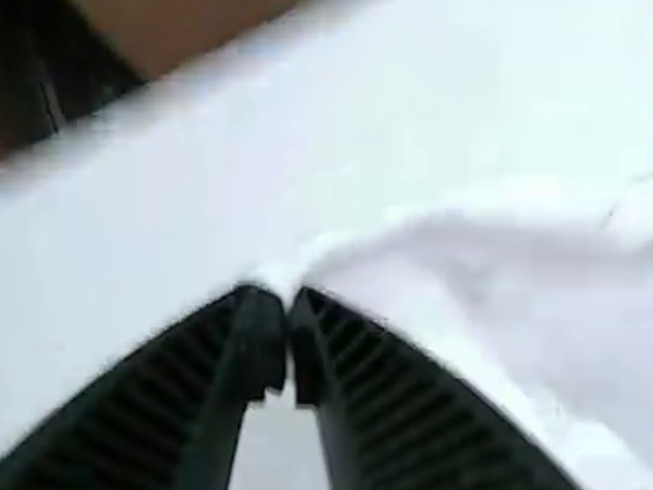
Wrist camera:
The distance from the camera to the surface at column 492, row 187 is 40.5 centimeters.
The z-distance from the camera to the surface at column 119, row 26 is 135.1 centimeters.
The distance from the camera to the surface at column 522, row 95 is 42.3 centimeters.
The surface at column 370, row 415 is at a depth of 10.1 centimeters.
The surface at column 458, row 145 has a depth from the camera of 42.1 centimeters.
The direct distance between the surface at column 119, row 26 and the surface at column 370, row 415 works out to 135.4 centimeters.
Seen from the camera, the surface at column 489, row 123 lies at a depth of 42.1 centimeters.
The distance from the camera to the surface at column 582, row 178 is 39.2 centimeters.
